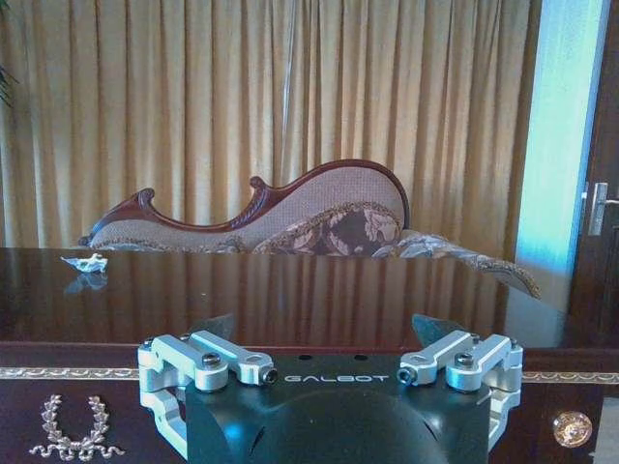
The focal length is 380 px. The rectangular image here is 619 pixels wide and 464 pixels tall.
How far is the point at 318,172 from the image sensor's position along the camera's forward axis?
6.460ft

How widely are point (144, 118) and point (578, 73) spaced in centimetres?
236.3

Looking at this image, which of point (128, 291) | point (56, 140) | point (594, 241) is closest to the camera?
point (128, 291)

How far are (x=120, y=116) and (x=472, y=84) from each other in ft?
7.461

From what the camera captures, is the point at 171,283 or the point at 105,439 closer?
the point at 105,439

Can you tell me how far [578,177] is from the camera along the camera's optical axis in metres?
1.715

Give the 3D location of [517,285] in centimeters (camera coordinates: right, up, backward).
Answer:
(65.7, -16.0, -116.3)

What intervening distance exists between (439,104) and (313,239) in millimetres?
1440

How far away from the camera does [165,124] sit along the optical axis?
7.775 feet

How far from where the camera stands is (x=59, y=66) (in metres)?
2.274

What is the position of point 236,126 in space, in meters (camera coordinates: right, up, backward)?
(-0.438, 0.686, -2.395)

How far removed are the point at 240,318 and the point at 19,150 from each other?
102.89 inches

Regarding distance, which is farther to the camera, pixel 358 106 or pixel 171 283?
pixel 358 106

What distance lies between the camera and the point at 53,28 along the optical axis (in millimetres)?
2241

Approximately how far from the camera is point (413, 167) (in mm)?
2503

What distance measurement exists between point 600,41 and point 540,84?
41.3 centimetres

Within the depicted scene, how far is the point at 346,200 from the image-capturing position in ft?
6.223

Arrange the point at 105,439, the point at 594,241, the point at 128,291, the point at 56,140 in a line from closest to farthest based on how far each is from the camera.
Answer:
the point at 105,439
the point at 128,291
the point at 594,241
the point at 56,140

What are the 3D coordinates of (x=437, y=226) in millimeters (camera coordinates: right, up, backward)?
(914, 52, -2612)

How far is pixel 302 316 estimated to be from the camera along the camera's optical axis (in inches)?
18.51

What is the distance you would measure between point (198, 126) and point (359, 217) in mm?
1280

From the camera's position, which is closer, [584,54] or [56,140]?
[584,54]

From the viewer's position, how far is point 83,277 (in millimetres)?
584
